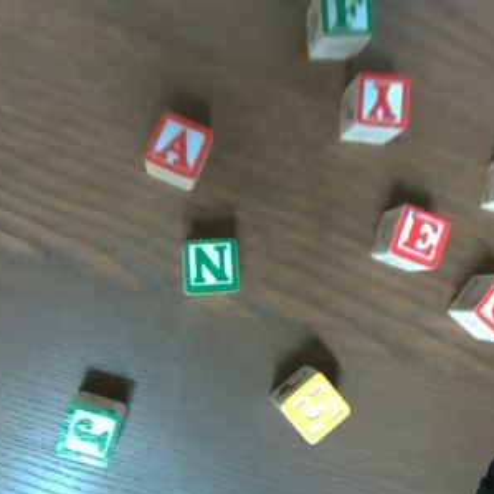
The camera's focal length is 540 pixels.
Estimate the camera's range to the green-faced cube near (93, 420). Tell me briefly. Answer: Looks like 290 millimeters.
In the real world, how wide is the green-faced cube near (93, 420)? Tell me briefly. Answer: About 29 millimeters across.
